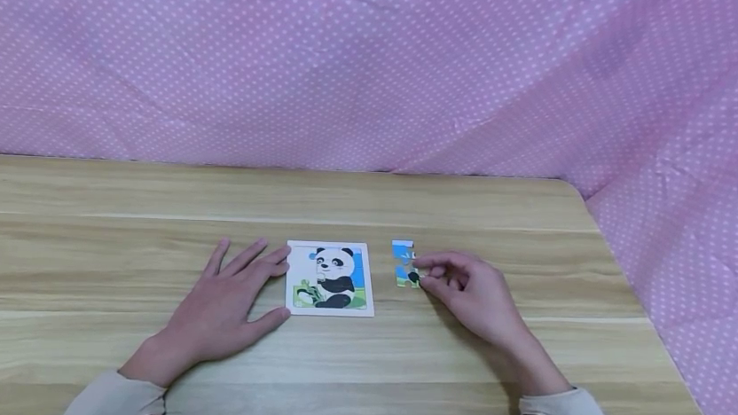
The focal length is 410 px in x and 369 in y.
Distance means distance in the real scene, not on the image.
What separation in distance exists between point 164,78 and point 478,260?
17.67 inches

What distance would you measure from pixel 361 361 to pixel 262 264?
0.167 m

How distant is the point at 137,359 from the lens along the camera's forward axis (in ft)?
1.241

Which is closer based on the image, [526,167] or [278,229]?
[278,229]

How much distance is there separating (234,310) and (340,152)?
29.1cm

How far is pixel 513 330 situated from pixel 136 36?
539 millimetres

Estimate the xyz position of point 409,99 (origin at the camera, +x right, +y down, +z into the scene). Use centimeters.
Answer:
(4.9, -15.0, 51.9)

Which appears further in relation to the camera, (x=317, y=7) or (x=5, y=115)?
(x=5, y=115)

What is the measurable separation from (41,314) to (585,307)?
0.672 m

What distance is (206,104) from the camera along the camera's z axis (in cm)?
47.7

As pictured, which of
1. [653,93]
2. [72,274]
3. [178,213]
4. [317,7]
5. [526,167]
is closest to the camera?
[317,7]

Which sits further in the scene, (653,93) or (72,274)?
(653,93)

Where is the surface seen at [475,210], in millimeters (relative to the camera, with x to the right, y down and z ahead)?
(156, 3, 647)

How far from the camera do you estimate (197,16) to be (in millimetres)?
397

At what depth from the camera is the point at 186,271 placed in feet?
1.630

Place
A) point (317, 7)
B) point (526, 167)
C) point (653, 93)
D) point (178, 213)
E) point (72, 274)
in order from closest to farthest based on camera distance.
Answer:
1. point (317, 7)
2. point (72, 274)
3. point (178, 213)
4. point (653, 93)
5. point (526, 167)

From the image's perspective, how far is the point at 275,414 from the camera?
0.432 meters

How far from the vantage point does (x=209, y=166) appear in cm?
60.1

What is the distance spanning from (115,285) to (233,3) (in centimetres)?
38.3

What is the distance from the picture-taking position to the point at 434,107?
55.0 cm

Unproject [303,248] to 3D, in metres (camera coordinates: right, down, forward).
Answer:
(-0.088, 0.060, 0.545)

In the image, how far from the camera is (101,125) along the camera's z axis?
1.658 ft

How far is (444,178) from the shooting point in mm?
686
